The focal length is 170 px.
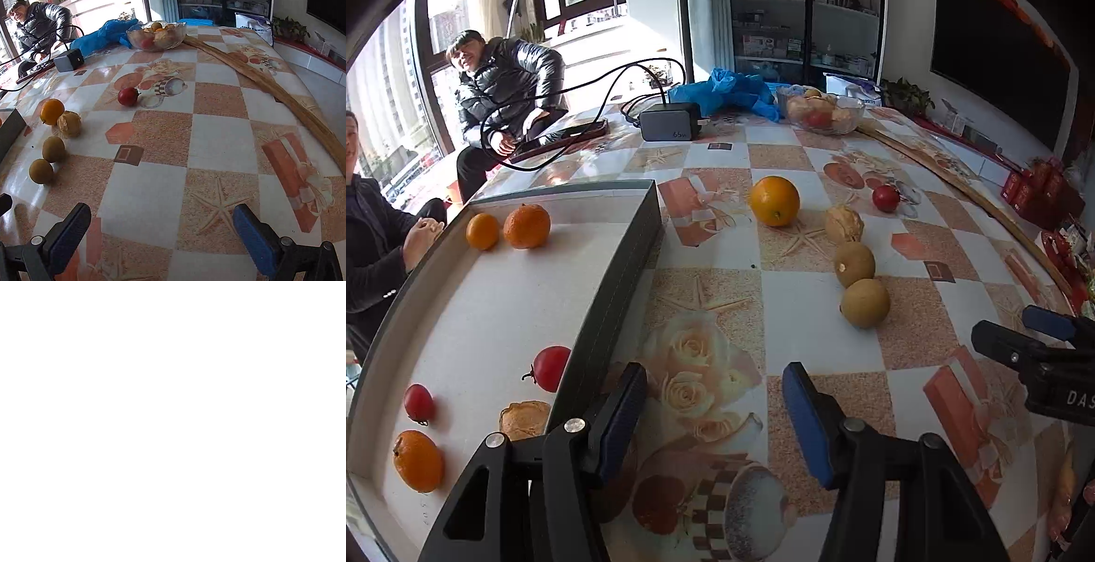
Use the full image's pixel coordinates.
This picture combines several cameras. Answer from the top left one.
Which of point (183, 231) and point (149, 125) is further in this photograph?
point (149, 125)

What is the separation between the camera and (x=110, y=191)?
0.421 ft

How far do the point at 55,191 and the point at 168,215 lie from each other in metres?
0.11

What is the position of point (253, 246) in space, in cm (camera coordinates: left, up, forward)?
(-4.6, -5.7, 7.3)

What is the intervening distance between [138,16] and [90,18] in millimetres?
553

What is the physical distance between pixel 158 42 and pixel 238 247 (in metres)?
0.33

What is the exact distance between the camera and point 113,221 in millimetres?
112

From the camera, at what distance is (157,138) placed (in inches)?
6.32

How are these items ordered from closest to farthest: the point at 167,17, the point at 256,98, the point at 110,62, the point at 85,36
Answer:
1. the point at 256,98
2. the point at 110,62
3. the point at 85,36
4. the point at 167,17

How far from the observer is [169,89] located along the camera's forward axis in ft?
0.70

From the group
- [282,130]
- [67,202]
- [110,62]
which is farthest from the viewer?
[110,62]

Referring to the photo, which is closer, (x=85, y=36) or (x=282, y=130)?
(x=282, y=130)

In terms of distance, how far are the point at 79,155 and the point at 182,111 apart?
0.388 feet

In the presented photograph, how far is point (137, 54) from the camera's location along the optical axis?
1.012 feet

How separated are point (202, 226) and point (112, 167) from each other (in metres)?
0.09

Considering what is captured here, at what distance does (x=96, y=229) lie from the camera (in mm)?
108

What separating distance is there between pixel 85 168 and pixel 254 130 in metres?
0.17

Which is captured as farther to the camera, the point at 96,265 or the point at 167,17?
the point at 167,17

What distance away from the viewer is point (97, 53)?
35.4 cm

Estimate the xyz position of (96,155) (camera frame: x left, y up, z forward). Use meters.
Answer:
(0.074, -0.014, 0.153)

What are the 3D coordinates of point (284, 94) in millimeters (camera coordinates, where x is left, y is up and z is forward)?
(-145, 62, 183)

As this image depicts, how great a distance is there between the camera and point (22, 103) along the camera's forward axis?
0.26 meters

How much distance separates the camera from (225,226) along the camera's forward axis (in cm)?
10.7
